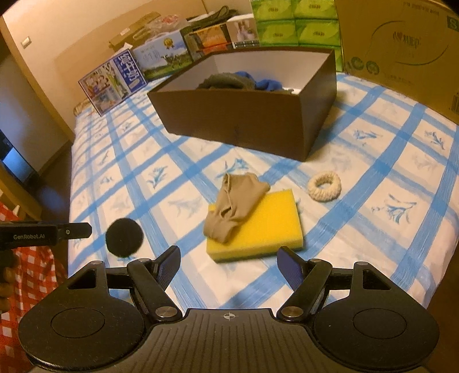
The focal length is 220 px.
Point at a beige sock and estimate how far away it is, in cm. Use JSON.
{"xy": [234, 207], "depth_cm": 24.6}
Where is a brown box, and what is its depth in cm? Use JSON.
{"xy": [244, 114], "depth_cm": 30.8}
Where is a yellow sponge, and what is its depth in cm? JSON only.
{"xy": [264, 229], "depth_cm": 23.4}
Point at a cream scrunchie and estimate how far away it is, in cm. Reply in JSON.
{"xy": [324, 186], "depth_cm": 28.2}
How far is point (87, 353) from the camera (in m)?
0.033
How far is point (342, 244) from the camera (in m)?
0.225
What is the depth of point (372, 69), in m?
0.388
